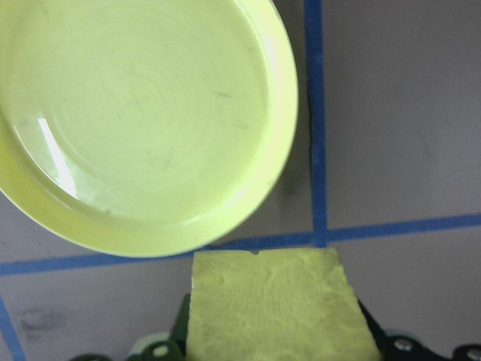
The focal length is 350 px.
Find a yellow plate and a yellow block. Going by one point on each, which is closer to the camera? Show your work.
Yellow plate: pixel (149, 110), depth ≈ 20.9 cm
Yellow block: pixel (273, 304), depth ≈ 12.9 cm
Compare the depths: 12.9 < 20.9
Closer to the camera: yellow block
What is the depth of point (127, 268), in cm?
25.0
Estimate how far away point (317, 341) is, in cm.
11.6
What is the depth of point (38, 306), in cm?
25.7
